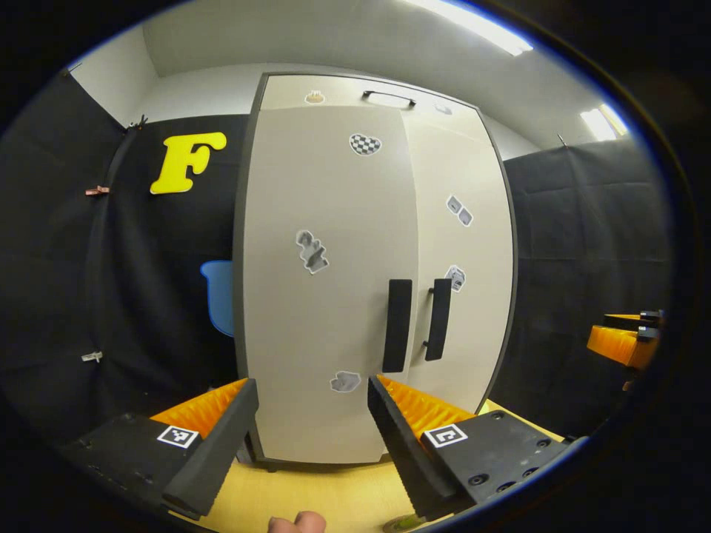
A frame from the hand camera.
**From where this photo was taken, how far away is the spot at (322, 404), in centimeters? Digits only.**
31.3

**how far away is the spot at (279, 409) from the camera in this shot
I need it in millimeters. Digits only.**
301

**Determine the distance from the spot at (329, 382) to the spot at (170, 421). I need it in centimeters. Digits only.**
28.4

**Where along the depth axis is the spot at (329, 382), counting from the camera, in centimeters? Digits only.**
31.6

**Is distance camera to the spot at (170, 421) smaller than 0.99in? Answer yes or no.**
No

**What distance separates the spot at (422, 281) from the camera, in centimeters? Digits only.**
35.7

